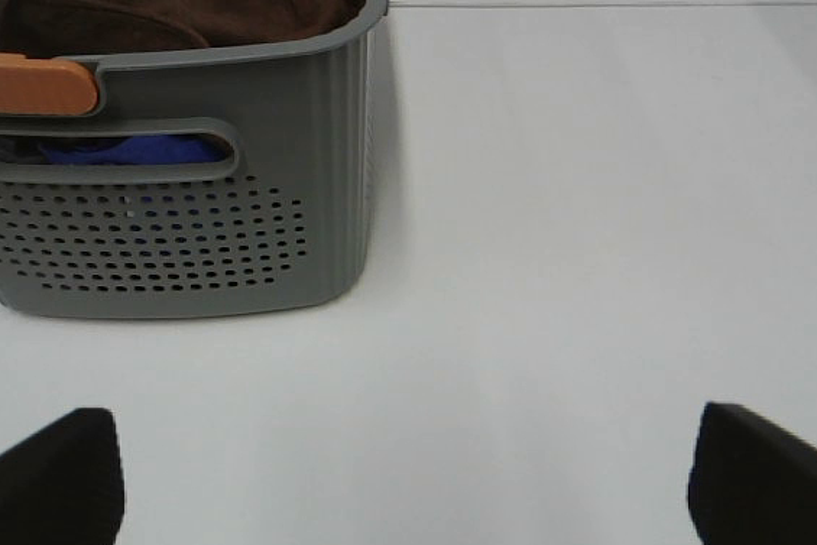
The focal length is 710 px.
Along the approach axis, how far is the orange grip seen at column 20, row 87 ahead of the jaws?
~198 mm
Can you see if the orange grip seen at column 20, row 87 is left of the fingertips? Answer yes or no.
Yes
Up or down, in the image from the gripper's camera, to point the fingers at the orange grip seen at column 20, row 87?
Up
